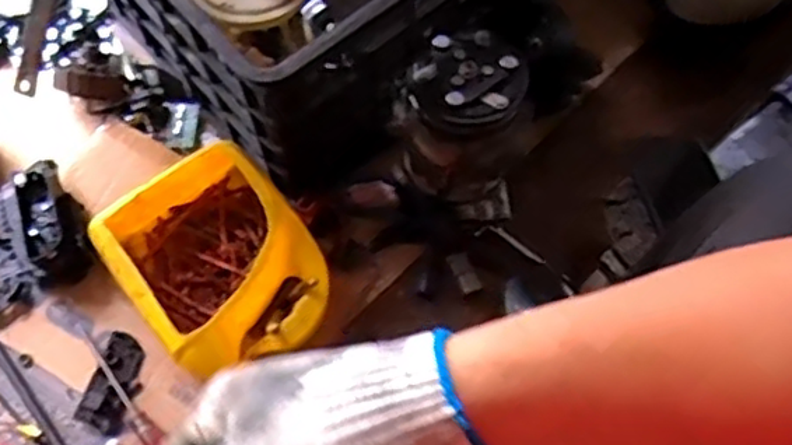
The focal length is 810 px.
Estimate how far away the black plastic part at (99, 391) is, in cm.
81.6
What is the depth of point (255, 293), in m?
0.778
